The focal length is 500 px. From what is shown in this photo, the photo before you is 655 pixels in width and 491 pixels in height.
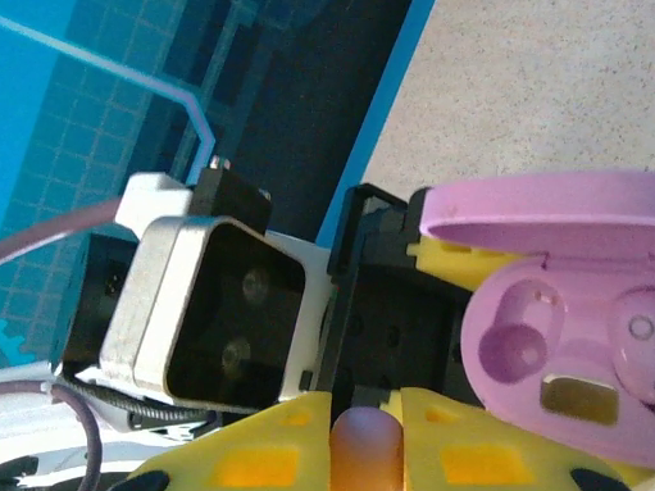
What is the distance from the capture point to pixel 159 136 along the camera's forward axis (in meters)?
0.674

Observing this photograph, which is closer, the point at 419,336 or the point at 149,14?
the point at 419,336

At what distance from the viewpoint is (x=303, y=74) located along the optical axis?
2.400ft

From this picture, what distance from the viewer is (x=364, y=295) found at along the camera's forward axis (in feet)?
0.511

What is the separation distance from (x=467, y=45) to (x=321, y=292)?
551 mm

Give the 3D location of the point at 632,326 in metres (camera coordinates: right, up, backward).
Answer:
(0.058, -0.015, -0.091)

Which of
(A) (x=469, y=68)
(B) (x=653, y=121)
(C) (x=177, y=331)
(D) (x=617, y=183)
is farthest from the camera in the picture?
(A) (x=469, y=68)

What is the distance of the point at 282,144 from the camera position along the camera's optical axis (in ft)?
2.464

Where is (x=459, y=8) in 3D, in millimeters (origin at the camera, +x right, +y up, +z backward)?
(176, 316, -647)

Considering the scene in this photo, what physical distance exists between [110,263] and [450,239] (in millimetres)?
139

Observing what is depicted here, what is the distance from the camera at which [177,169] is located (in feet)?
2.288

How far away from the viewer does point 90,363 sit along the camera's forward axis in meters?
0.192

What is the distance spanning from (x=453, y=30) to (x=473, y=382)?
0.630m

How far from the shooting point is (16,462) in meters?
0.381

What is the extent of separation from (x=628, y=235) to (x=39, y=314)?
73.9 centimetres

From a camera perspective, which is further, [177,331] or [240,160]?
[240,160]

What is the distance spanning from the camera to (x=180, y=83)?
26.12 inches

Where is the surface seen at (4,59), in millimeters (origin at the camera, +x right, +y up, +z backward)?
(-362, 209, -576)

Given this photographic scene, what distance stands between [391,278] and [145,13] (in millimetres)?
599

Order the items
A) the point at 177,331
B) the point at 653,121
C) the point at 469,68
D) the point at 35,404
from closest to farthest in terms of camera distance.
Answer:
the point at 177,331 → the point at 35,404 → the point at 653,121 → the point at 469,68

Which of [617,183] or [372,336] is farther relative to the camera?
[372,336]

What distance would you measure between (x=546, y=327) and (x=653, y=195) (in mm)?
51

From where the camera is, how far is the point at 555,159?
46.6 centimetres
